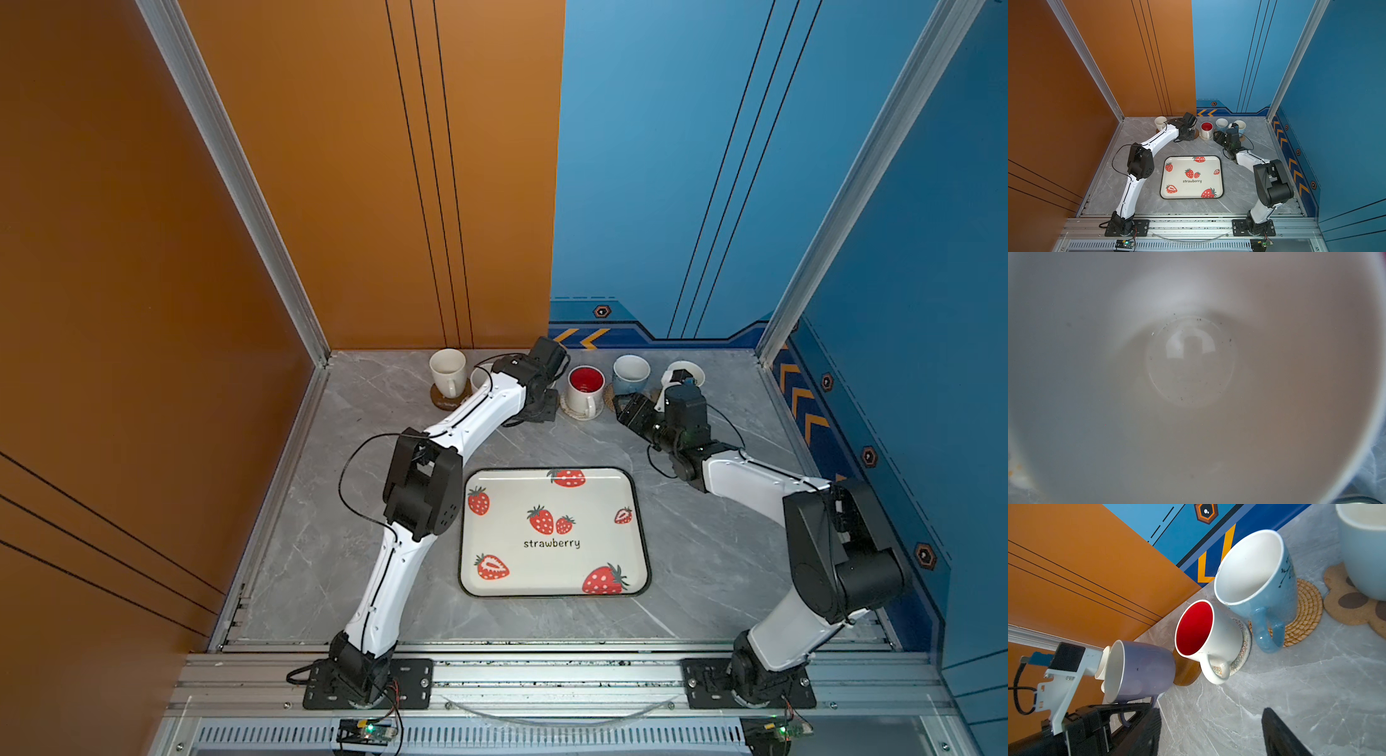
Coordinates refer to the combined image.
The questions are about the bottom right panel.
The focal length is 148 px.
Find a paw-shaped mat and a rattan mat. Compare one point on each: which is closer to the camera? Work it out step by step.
Paw-shaped mat: at (1345, 613), depth ≈ 17.1 cm
Rattan mat: at (1306, 610), depth ≈ 20.2 cm
Compare the depths: 17.1 < 20.2
Closer: paw-shaped mat
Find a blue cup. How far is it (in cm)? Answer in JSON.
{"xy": [1258, 579], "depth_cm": 20.4}
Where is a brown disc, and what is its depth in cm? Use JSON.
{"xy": [1186, 673], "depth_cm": 31.0}
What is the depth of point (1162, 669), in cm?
24.6
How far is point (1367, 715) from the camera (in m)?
0.139
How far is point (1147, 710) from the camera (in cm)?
23.4
